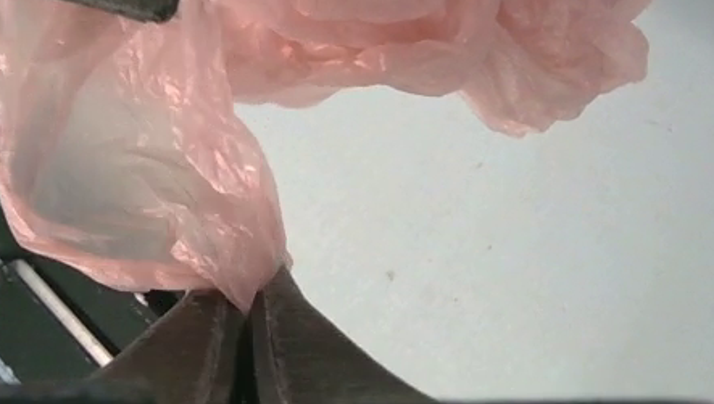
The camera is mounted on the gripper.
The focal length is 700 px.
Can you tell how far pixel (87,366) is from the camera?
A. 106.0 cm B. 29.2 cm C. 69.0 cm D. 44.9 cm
D
